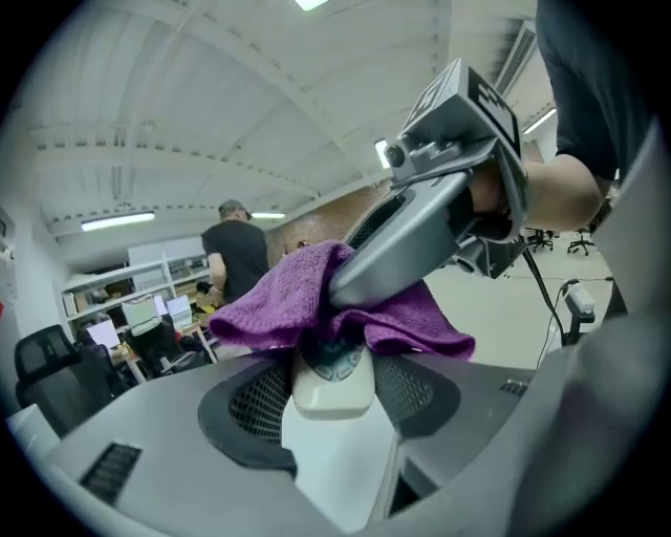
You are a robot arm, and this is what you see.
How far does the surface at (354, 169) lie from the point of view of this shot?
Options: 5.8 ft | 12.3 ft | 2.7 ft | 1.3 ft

12.3 ft

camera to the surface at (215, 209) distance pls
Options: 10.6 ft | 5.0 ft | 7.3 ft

10.6 ft

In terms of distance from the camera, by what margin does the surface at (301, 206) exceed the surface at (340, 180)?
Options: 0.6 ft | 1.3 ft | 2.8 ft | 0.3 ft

2.8 ft

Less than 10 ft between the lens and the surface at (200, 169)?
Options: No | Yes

Yes

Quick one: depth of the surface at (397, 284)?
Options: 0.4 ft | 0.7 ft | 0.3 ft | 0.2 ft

0.3 ft

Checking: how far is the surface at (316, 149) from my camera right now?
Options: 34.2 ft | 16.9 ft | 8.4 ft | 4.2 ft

8.4 ft

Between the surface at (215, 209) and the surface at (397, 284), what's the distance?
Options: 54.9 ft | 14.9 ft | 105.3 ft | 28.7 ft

14.9 ft

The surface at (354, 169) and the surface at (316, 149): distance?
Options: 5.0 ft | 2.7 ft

5.0 ft

